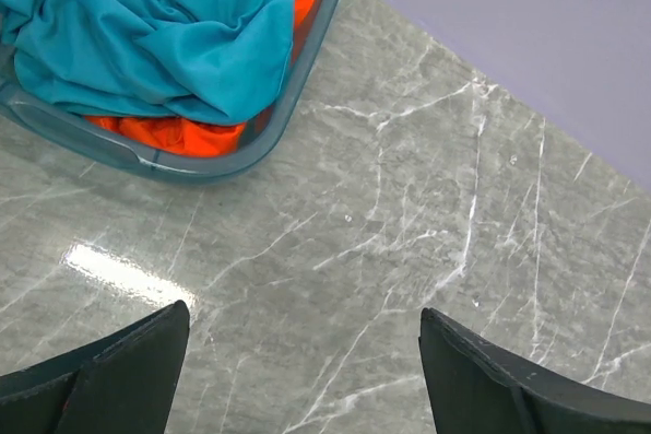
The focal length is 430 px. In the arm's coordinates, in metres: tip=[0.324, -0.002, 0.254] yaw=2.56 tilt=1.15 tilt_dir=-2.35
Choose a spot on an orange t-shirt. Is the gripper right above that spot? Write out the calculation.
Orange t-shirt: at (179, 136)
Where the gripper would land: (205, 343)
Error right in the picture ≈ -0.038 m
Error up in the picture ≈ 0.156 m
Picture right, in the arm's axes = (cos(yaw), sin(yaw)) = (cos(2.56), sin(2.56)) = (-0.836, 0.549)
Picture up, in the arm's axes = (-sin(yaw), cos(yaw)) = (-0.549, -0.836)
Move = error right · picture right + error up · picture up = -0.038 · (-0.836, 0.549) + 0.156 · (-0.549, -0.836) = (-0.054, -0.151) m
Goal = tip + move = (0.324, -0.002) + (-0.054, -0.151) = (0.270, -0.153) m
Length of the move = √((-0.054)² + (-0.151)²) = 0.160 m
Lined up (within 0.02 m)? 0.160 ≥ 0.02, so no
